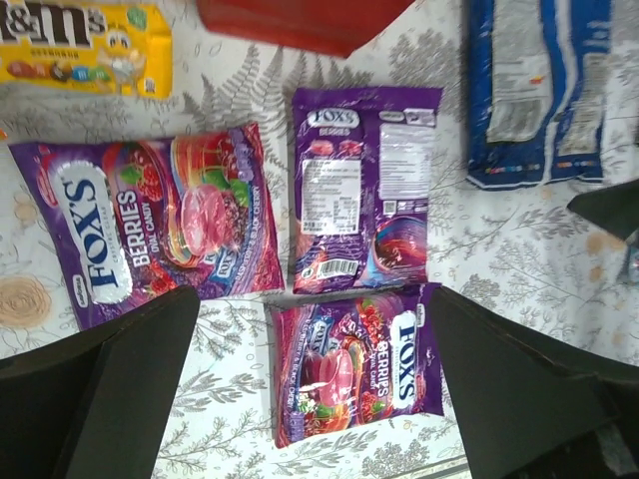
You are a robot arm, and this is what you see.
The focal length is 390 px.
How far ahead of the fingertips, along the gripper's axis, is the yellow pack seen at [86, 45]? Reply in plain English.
To be level with the yellow pack seen at [86, 45], the gripper must still advance 0.172 meters.
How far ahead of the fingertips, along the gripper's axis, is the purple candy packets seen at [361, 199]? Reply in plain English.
To be level with the purple candy packets seen at [361, 199], the gripper must still advance 0.152 meters.
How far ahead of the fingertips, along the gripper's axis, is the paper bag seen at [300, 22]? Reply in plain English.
To be level with the paper bag seen at [300, 22], the gripper must still advance 0.196 meters.
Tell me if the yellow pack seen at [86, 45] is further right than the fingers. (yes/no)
No
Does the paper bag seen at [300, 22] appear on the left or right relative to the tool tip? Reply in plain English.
To line up with the paper bag seen at [300, 22], the gripper must shift left.
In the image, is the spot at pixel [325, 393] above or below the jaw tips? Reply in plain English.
The spot at pixel [325, 393] appears below the jaw tips in the image.
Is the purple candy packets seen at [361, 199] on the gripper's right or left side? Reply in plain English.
Relative to my fingers, the purple candy packets seen at [361, 199] is on my right.
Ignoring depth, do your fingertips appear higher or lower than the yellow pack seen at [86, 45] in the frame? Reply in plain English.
The fingertips are lower in the frame.
